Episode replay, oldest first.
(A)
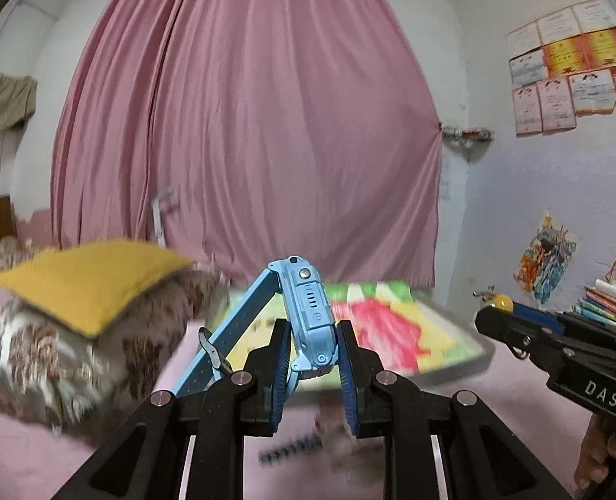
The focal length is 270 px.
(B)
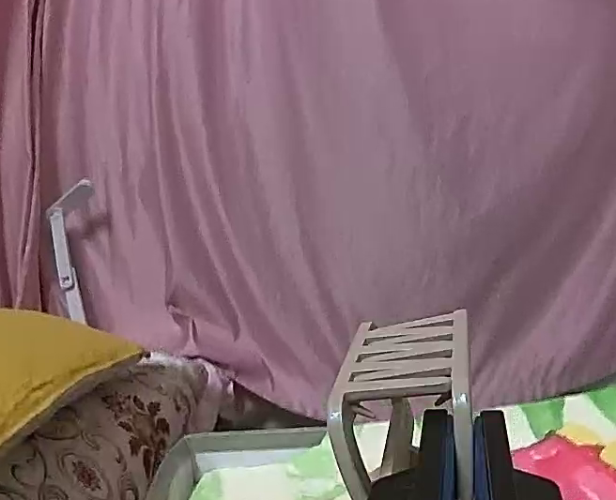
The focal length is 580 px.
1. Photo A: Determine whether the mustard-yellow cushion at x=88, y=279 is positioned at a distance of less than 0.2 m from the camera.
No
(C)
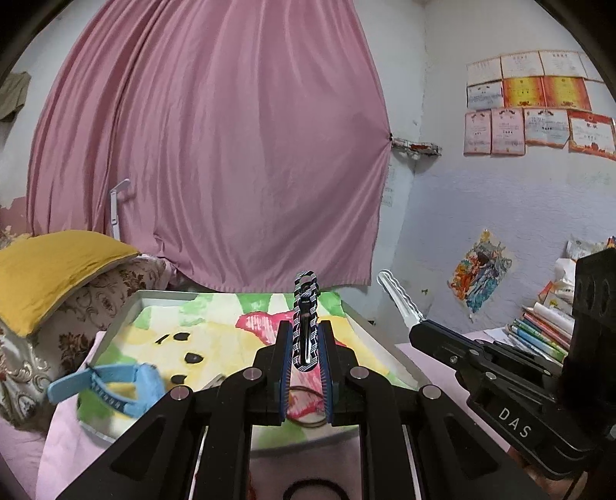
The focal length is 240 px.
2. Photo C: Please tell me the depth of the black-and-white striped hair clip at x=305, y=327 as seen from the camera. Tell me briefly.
0.12 m or so.
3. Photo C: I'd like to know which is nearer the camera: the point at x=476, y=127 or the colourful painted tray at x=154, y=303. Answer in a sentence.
The nearer one is the colourful painted tray at x=154, y=303.
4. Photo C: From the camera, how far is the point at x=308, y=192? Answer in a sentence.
I'd say 1.21 m.
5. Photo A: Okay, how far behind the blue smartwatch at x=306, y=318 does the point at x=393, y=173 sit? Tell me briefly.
1.21 m farther.
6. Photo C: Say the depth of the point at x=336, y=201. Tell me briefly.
Roughly 1.28 m.
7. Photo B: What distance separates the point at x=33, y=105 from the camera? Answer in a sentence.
It's about 1.27 m away.
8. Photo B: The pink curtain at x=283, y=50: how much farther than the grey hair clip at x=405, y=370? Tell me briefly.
By about 1.11 m.
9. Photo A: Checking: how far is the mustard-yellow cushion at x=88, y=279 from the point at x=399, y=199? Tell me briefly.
Roughly 1.38 m.
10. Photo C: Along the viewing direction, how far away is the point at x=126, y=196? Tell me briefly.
1.00 m from the camera.
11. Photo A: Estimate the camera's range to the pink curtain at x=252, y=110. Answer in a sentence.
The camera is 1.20 m from the pink curtain at x=252, y=110.
